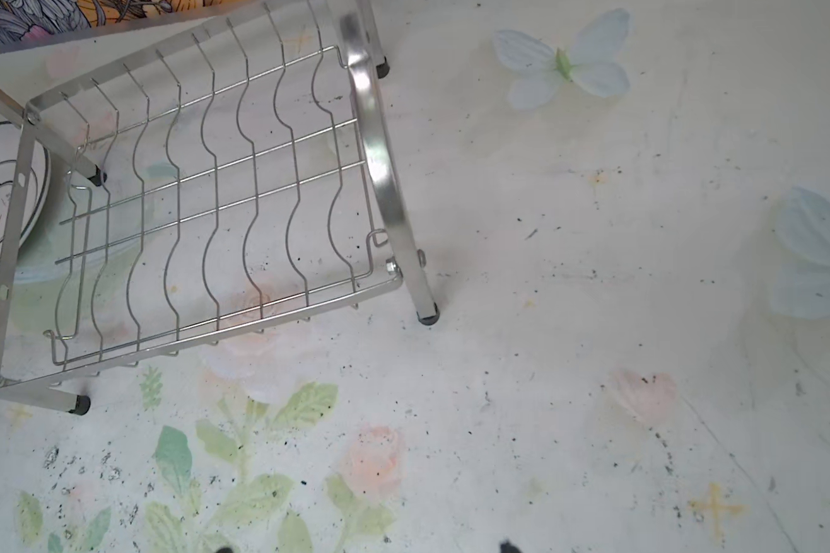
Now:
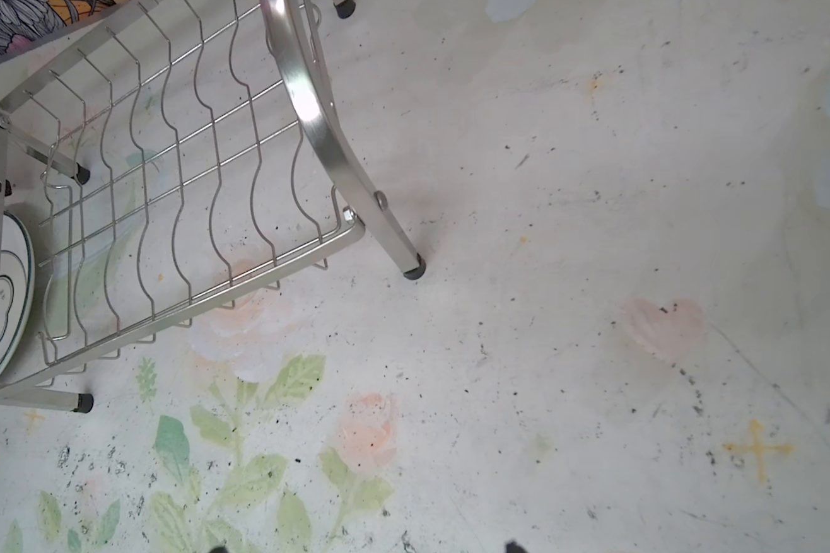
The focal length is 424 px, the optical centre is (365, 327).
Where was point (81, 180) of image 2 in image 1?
[97, 181]
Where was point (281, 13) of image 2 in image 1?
[365, 92]
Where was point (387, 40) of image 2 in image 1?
[417, 105]
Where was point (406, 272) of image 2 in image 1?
[422, 318]
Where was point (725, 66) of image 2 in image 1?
[702, 183]
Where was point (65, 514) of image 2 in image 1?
[47, 517]
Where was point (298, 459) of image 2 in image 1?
[304, 482]
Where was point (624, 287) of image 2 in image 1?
[612, 356]
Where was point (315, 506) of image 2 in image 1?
[318, 528]
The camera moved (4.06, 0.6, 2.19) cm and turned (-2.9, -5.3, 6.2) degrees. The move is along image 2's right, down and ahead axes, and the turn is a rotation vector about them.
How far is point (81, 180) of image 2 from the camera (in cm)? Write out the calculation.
In image 1: (97, 181)
Lens distortion: small, but non-square pixels can throw off triangulation
Depth ≈ 43.7 cm
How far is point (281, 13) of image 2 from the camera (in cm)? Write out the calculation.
In image 1: (365, 92)
Lens distortion: small, but non-square pixels can throw off triangulation
Depth ≈ 16.4 cm
